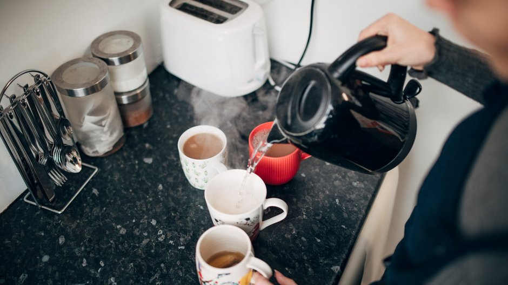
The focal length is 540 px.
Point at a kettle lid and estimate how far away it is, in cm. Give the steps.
Pixel: (303, 100)
Opposite edges: (288, 133), (320, 63)
Apparent span = sqrt((320 - 288)^2 + (133 - 63)^2) = 77 px
Physical span: about 10.1 cm
Distance = focal length * physical span / apparent span = 540 * 10.1 / 77 = 70.8 cm
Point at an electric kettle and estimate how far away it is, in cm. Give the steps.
Pixel: (348, 112)
Opposite edges: (276, 106), (415, 119)
Apparent span = sqrt((415 - 276)^2 + (119 - 106)^2) = 140 px
Physical span: about 18.7 cm
Distance = focal length * physical span / apparent span = 540 * 18.7 / 140 = 72.1 cm
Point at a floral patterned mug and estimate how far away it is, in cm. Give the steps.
Pixel: (202, 165)
Opposite edges: (200, 188), (205, 125)
Apparent span = sqrt((205 - 200)^2 + (188 - 125)^2) = 63 px
Physical span: about 10.5 cm
Distance = focal length * physical span / apparent span = 540 * 10.5 / 63 = 90.0 cm
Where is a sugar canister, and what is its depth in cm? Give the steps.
Pixel: (90, 104)
Opposite edges: (74, 59), (107, 154)
Apparent span = sqrt((107 - 74)^2 + (154 - 59)^2) = 101 px
Physical span: about 17.1 cm
Distance = focal length * physical span / apparent span = 540 * 17.1 / 101 = 91.4 cm
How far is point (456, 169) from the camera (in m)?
0.629
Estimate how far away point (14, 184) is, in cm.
91.4
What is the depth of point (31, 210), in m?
0.912
